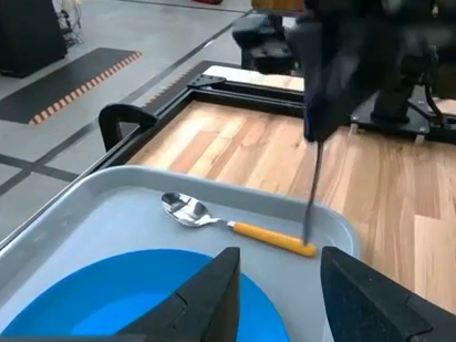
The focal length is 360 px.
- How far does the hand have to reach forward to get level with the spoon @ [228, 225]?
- Still 0.301 meters.
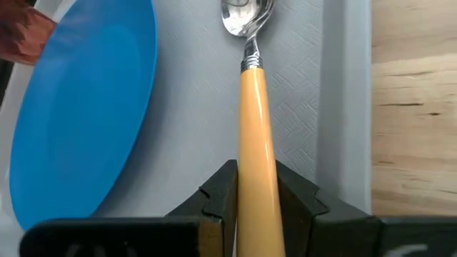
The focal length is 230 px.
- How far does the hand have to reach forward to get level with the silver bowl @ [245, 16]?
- Still 0.061 meters.
